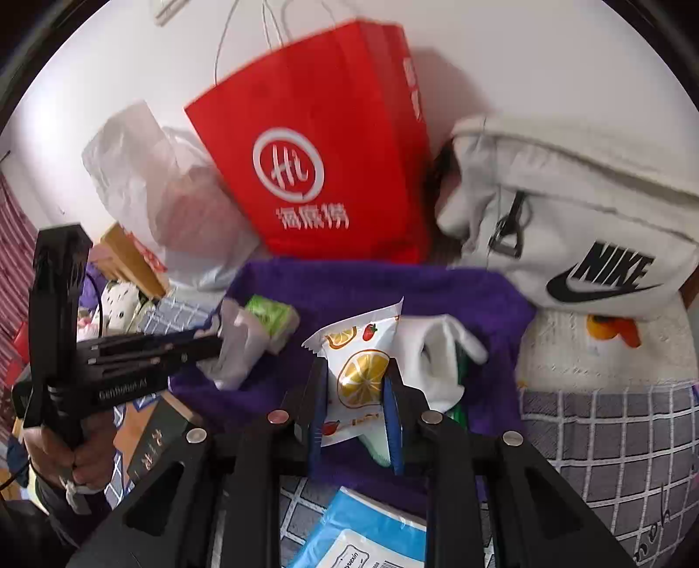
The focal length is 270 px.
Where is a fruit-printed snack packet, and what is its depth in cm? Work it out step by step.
Pixel: (355, 346)
Opposite edges: (351, 317), (372, 423)
Apparent span = sqrt((372 - 351)^2 + (423 - 317)^2) = 108 px
Actual span ≈ 4.7 cm
Distance from the camera = focal length * actual span / apparent span = 270 * 4.7 / 108 = 11.8 cm
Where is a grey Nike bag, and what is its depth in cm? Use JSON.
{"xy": [571, 188], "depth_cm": 15.0}
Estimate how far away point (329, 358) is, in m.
0.109
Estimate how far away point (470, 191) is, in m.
0.218
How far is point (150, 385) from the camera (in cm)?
11.6
